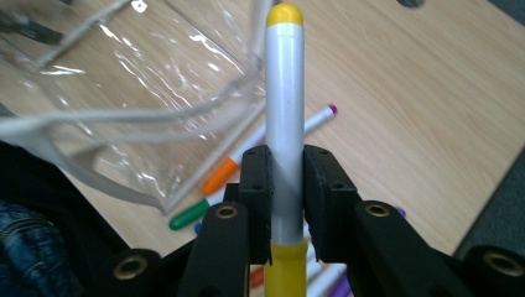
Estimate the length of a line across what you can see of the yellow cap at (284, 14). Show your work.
Actual size ~ 1.3 cm
Endpoints: (267, 15), (301, 14)
Size in the image = sqrt((301 - 267)**2 + (15 - 14)**2) = 34 px
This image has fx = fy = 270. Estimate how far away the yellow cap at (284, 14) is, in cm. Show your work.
Depth = focal length * actual size / size in the image = 270 * 1.3 / 34 = 10.3 cm
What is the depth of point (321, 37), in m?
0.38
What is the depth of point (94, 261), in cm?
32.4
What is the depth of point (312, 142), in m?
0.33
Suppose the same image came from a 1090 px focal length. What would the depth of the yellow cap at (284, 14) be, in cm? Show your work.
Depth = focal length * actual size / size in the image = 1090 * 1.3 / 34 = 41.7 cm
